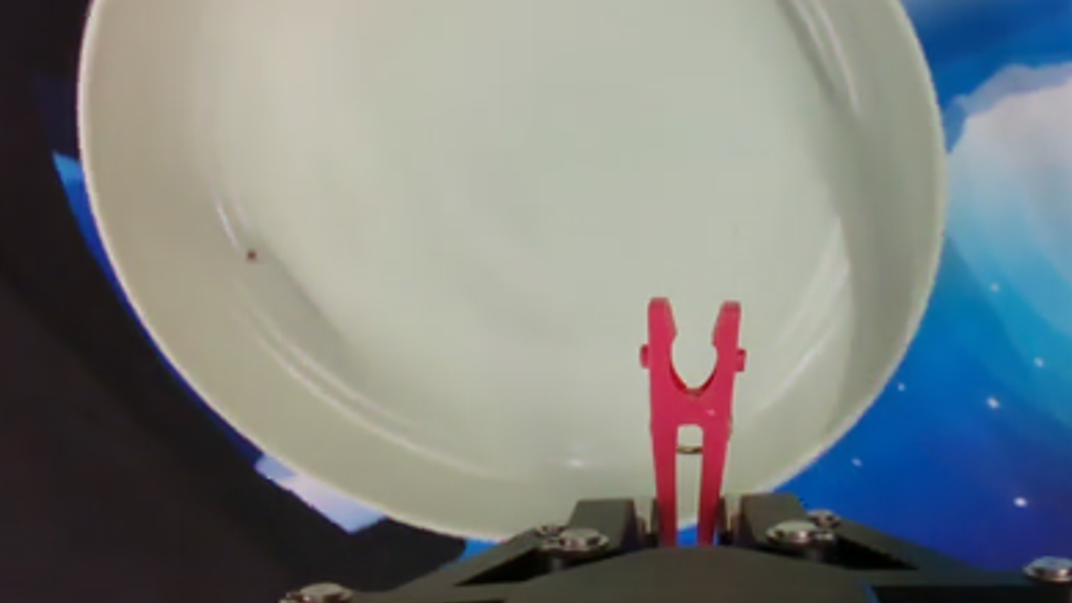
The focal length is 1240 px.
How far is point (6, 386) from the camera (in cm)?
35.9
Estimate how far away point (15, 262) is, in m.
0.340
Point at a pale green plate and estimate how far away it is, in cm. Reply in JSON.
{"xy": [356, 15], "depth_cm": 29.8}
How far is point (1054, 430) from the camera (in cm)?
34.1
